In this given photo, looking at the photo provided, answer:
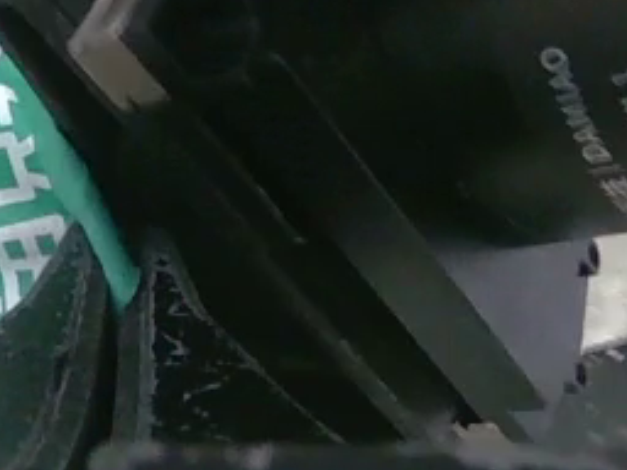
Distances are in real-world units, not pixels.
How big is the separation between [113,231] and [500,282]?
0.05m

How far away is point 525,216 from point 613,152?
1.5cm

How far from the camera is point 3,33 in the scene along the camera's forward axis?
0.11 metres

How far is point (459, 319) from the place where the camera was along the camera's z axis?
0.13 meters

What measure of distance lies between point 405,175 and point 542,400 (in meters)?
0.04

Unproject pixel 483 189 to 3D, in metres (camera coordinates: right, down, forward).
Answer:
(0.019, -0.005, 0.123)

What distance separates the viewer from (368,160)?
11.2 cm

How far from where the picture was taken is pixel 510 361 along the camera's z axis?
0.14 m

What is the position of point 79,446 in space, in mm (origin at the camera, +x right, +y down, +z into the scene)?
(-16, 15, 75)

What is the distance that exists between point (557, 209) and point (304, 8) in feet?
0.13

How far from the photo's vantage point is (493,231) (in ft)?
0.43

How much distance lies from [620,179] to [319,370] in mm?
48

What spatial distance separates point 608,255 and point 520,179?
35.9 centimetres

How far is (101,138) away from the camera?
0.12m

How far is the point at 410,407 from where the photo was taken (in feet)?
0.49

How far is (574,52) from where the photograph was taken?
0.11 meters

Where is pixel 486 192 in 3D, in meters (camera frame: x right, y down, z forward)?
(0.019, -0.005, 0.124)

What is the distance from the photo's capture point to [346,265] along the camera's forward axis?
0.13 metres
